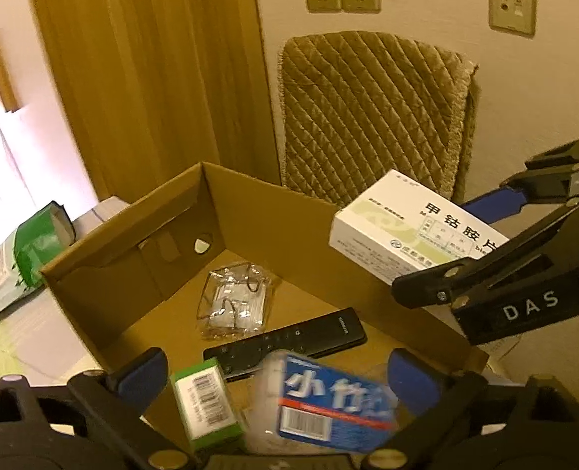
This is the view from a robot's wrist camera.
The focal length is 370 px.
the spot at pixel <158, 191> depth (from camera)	0.361 meters
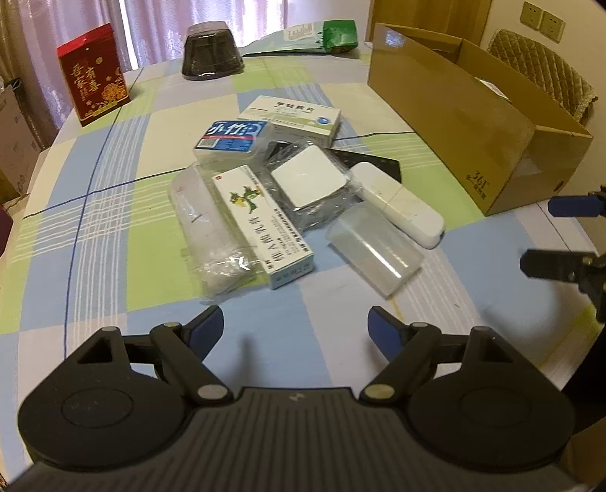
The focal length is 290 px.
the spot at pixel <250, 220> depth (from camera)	0.230 meters
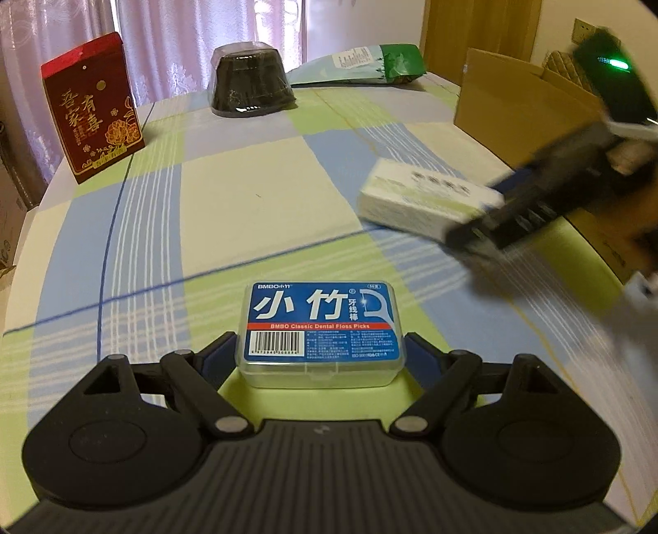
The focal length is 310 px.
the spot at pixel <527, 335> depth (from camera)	0.175 meters
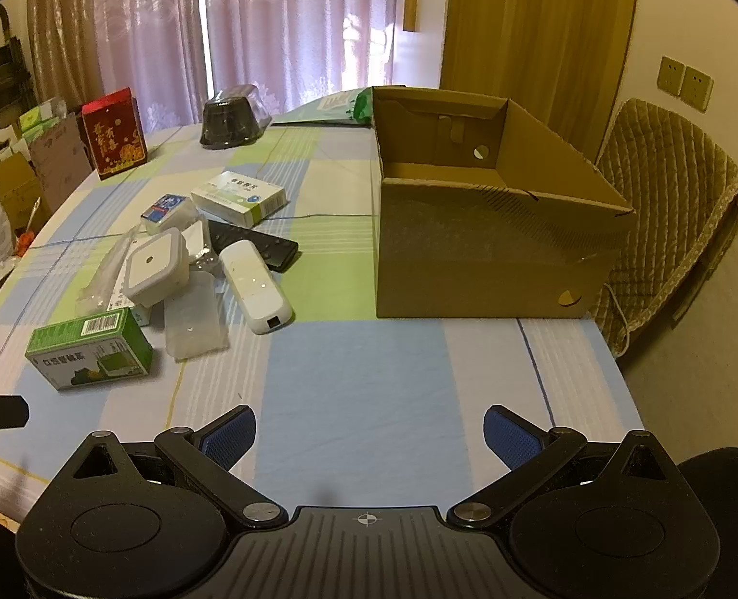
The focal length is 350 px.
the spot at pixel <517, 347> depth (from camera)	0.292 meters
